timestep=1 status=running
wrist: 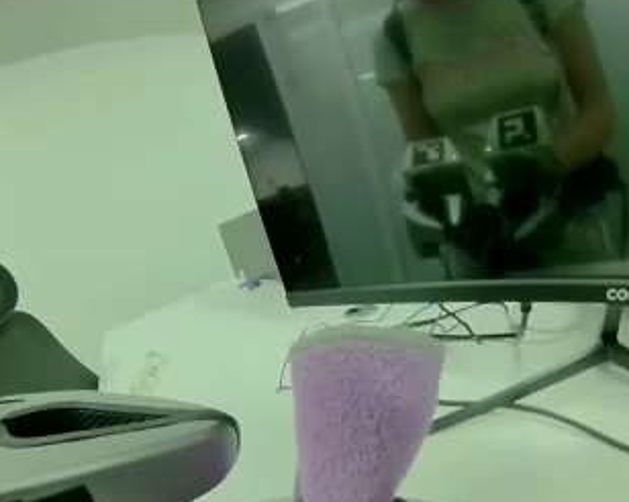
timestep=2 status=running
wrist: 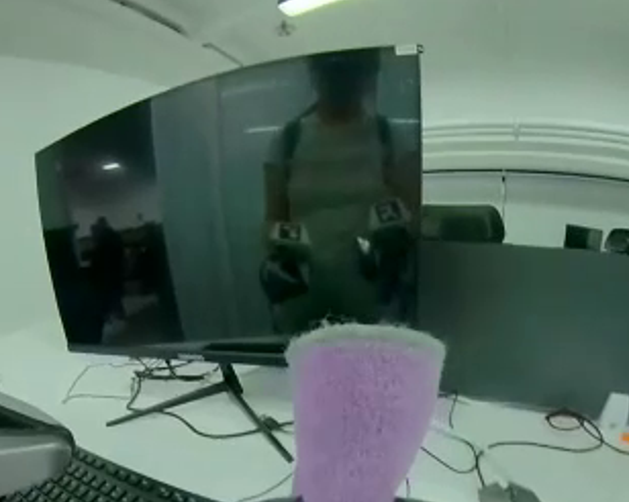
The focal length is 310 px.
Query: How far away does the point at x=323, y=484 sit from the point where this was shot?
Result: 3.0 inches
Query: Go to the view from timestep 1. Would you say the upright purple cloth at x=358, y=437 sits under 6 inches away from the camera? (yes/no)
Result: Yes
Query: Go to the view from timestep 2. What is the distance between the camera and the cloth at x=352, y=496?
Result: 2.8 inches
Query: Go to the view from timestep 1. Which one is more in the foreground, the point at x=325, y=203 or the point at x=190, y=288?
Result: The point at x=325, y=203
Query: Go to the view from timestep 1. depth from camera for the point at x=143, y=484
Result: 2.7 inches
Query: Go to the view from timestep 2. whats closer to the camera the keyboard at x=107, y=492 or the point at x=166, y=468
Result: The keyboard at x=107, y=492
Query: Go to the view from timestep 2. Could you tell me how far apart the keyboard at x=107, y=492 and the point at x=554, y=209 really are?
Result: 151.1 inches
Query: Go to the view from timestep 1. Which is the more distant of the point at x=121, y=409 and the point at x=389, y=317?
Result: The point at x=389, y=317
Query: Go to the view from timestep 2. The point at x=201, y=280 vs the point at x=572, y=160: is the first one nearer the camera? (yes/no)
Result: Yes
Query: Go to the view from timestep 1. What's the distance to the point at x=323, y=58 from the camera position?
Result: 9.2 inches
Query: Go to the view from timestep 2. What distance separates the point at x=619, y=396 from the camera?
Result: 11.1 inches
